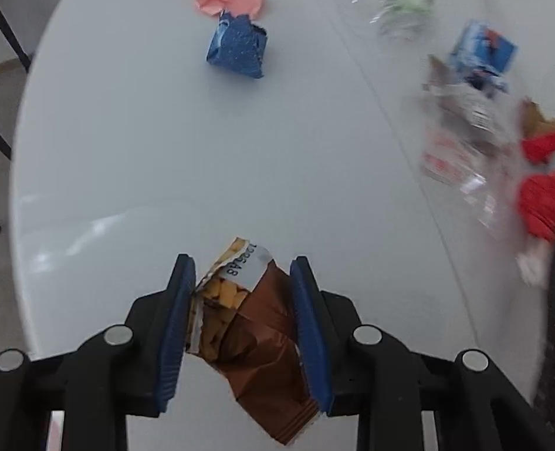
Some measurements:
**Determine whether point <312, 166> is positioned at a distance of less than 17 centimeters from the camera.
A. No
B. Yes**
A

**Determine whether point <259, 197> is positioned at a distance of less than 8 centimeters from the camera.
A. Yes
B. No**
B

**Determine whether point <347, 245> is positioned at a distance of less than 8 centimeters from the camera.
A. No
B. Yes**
A

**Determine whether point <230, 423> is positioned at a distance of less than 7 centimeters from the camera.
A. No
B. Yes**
A

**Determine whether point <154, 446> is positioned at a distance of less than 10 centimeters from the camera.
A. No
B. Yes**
A

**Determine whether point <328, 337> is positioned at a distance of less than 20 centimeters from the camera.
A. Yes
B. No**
A

